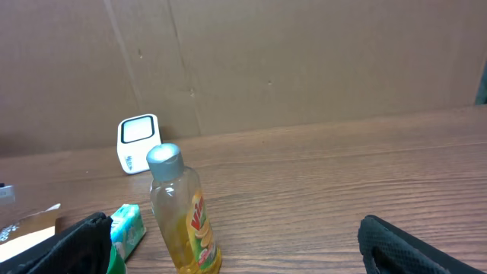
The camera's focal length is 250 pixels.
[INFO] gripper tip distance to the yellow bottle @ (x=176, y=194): 6 inches
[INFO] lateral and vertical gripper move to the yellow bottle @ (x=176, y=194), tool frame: left by 2 inches; down by 3 inches
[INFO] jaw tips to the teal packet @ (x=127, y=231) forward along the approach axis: 7 inches
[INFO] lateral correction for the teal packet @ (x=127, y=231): left
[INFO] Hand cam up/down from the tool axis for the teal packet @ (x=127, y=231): down
